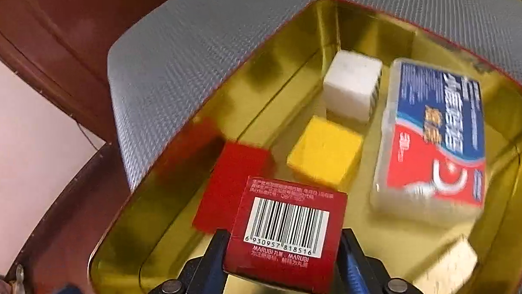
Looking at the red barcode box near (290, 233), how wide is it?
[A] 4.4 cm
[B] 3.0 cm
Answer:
[A] 4.4 cm
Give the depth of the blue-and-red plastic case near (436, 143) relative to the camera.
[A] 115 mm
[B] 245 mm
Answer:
[A] 115 mm
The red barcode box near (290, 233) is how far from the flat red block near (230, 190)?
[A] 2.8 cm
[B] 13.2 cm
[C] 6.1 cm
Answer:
[C] 6.1 cm
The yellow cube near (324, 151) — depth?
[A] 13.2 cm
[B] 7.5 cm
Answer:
[A] 13.2 cm
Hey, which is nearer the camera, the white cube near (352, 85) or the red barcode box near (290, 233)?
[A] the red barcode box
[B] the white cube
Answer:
[A] the red barcode box
